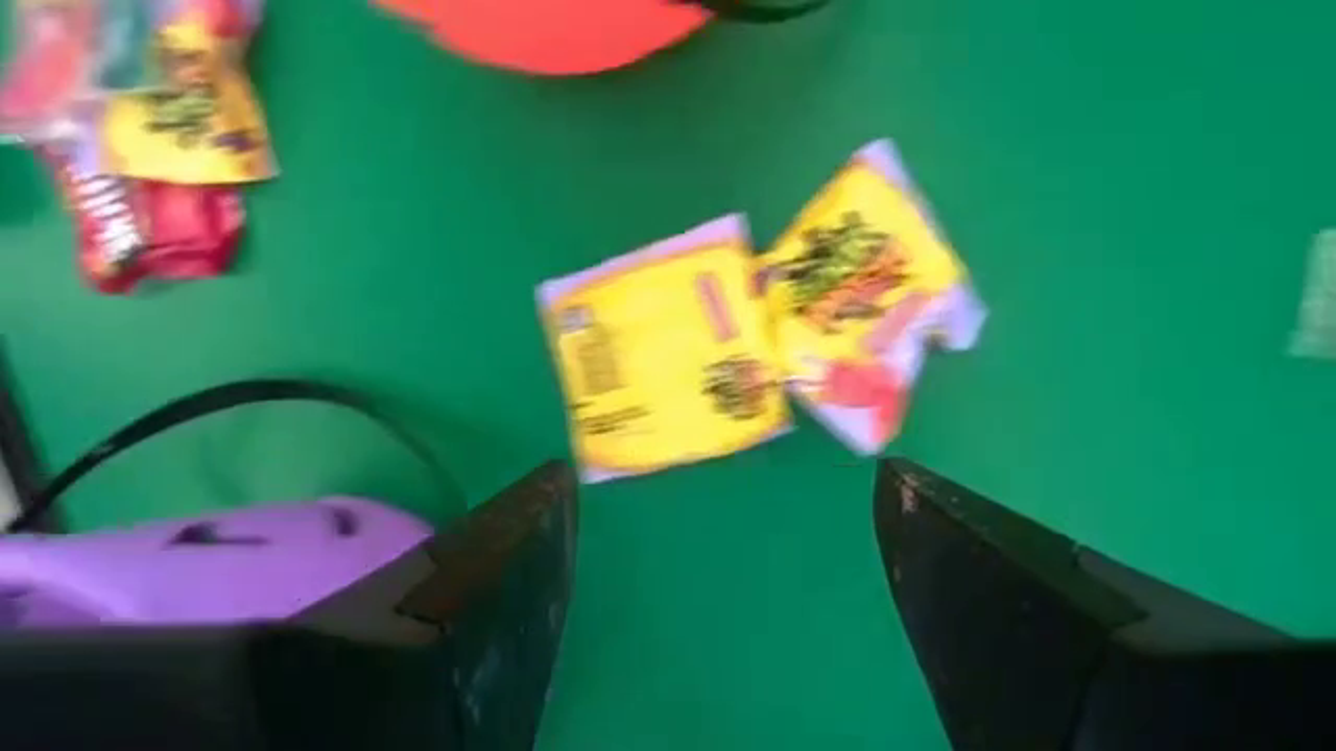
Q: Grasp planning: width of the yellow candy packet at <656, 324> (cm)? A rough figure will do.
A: 8 cm
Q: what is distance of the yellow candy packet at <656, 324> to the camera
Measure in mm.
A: 239 mm
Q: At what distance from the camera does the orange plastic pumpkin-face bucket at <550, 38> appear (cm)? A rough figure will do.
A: 23 cm
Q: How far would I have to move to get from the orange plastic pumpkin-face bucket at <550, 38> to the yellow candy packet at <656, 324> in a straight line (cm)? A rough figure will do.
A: 10 cm
